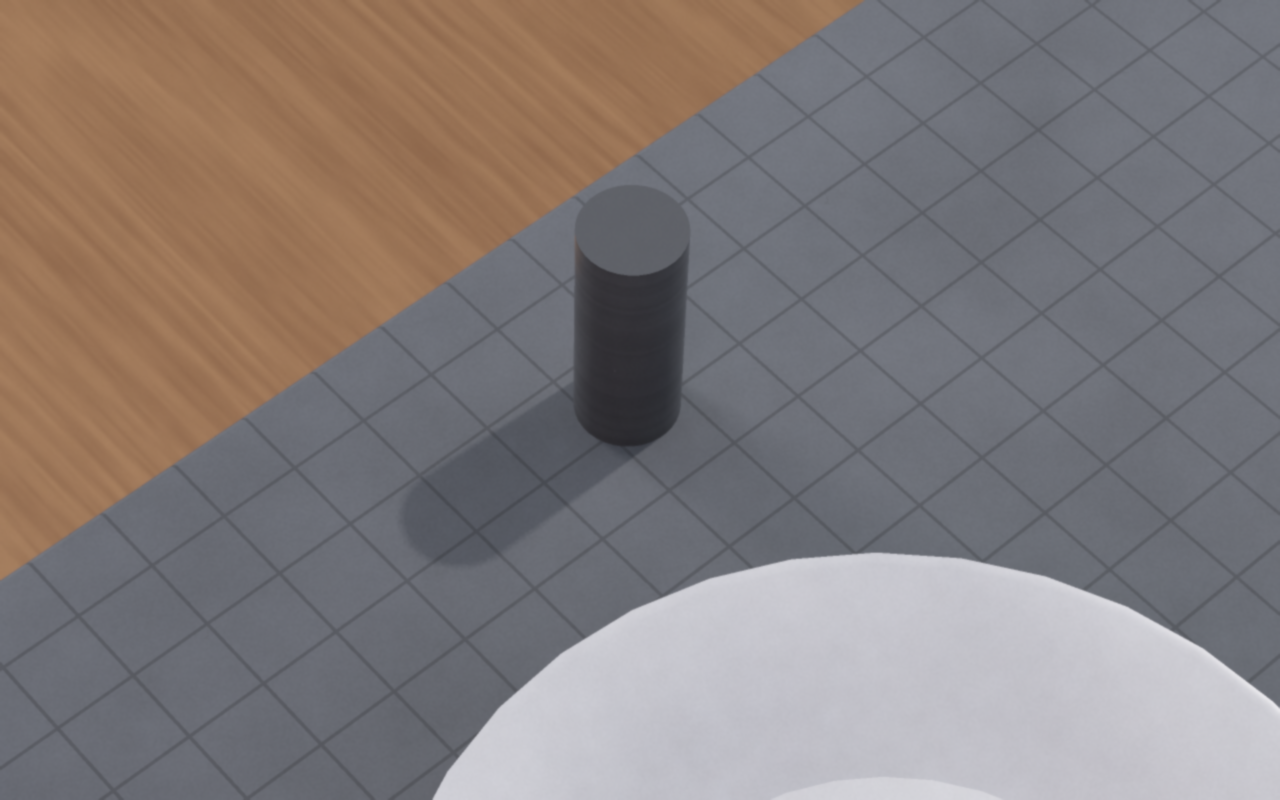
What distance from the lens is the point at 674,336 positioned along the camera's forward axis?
0.706m

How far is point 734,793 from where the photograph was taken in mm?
675

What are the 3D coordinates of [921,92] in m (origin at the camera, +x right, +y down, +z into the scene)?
(0.068, -0.075, 0.794)

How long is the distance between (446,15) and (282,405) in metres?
0.915

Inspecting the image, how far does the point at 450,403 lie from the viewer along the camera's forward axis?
2.420 ft

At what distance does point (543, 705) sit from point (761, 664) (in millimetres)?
48

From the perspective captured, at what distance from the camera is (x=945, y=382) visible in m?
0.744

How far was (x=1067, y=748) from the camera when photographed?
678 mm

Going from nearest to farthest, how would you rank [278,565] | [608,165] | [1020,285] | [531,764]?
[531,764]
[278,565]
[1020,285]
[608,165]

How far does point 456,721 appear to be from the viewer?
69.0 cm

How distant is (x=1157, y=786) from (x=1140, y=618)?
0.117 ft

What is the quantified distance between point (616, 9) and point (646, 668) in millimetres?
989

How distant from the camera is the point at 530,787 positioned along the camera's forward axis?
0.663 m

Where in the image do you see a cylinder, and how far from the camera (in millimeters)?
[629,314], 692 millimeters

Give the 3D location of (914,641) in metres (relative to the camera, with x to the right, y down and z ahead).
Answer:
(0.058, 0.051, 0.686)

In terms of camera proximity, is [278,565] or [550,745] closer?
[550,745]

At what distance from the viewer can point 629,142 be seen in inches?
62.39
